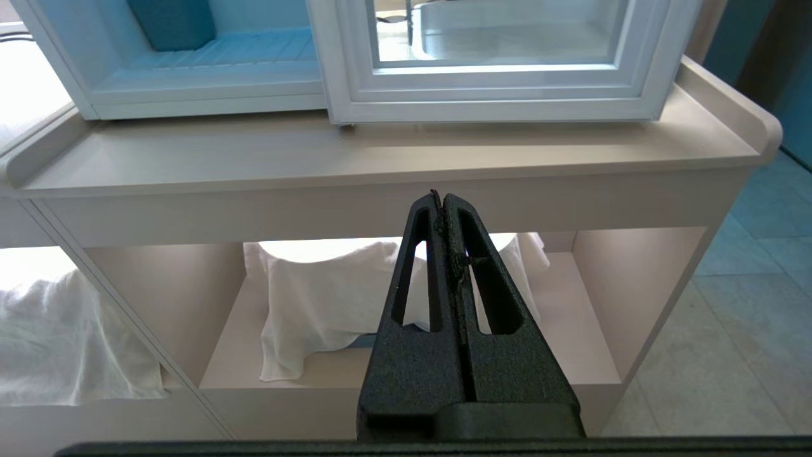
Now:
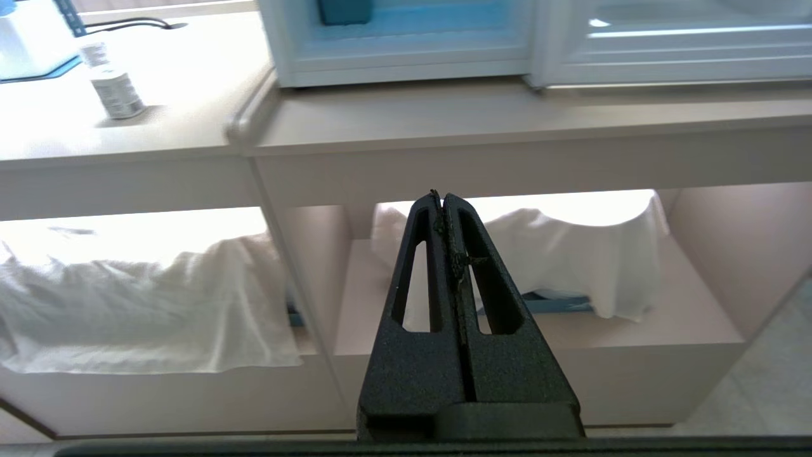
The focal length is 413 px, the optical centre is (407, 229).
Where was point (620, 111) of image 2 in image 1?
[412, 154]
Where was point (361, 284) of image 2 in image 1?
[246, 311]
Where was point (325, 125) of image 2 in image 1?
[107, 165]
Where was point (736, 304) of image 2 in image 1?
[617, 343]
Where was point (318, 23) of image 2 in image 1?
[147, 49]
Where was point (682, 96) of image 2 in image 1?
[487, 137]
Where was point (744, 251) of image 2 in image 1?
[622, 288]
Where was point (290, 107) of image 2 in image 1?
[93, 142]
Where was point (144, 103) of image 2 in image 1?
out of view
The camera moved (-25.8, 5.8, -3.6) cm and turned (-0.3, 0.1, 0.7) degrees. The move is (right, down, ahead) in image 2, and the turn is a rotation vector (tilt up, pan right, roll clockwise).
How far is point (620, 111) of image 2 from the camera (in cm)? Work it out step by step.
Match in image 1: (412, 154)
Lens distortion: small
Corrected for the turn = (412, 154) rotated by (0.3, -0.1, -0.7) degrees = (410, 152)
Parallax in x = 410 - 620 = -210 px
Pixels from centre = 410 - 407 = 3 px
Depth = (focal length · move right - pixels from centre · move ahead) / parallax = (413 · (-25.8) - 3 · (-3.6)) / (-210) = (-10655.4 - (-10.8)) / (-210) = -10644.6 / (-210) = 50.7 cm
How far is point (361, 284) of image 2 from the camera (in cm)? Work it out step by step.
Match in image 1: (246, 311)
Lens distortion: small
Corrected for the turn = (246, 311) rotated by (0.3, -0.1, -0.7) degrees = (246, 311)
Parallax in x = 246 - 361 = -115 px
Pixels from centre = 246 - 407 = -161 px
Depth = (focal length · move right - pixels from centre · move ahead) / parallax = (413 · (-25.8) - (-161) · (-3.6)) / (-115) = (-10655.4 - 579.6) / (-115) = -11235 / (-115) = 97.7 cm
